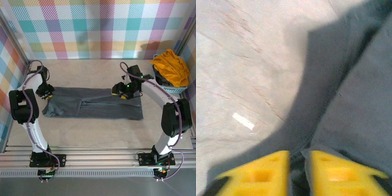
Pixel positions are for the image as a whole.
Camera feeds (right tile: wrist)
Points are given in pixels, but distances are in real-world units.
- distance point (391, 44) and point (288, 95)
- 79 mm.
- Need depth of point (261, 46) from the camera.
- 113 mm.
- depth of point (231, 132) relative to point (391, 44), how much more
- 35 mm.
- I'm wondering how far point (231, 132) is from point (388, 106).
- 127 mm.
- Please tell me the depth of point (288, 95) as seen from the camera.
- 123 mm.
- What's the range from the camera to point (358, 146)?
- 126 mm.
